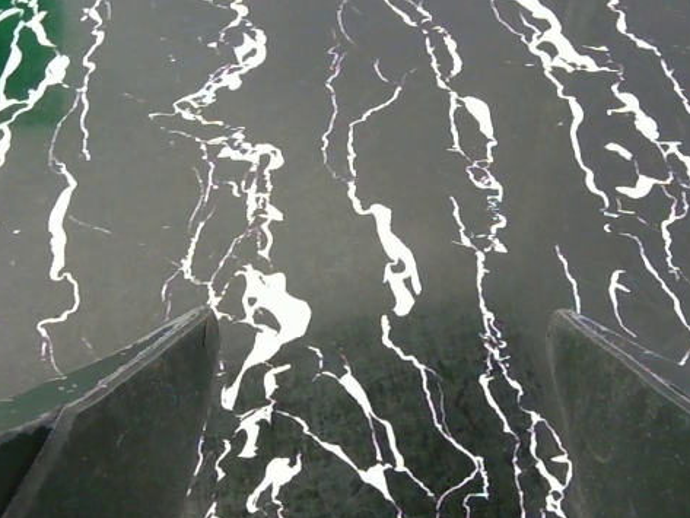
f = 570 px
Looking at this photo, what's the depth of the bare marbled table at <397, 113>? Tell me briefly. It's 10.6 inches away.
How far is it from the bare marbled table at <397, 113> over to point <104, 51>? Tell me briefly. That's roughly 6.6 inches.
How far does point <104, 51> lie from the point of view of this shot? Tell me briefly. 12.5 inches.
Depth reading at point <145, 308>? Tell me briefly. Depth: 9.5 inches.
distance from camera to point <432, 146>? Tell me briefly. I'd say 10.2 inches.
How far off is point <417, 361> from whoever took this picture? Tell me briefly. Looks like 8.4 inches.
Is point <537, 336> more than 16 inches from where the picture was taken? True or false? false
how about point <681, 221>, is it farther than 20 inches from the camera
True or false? false
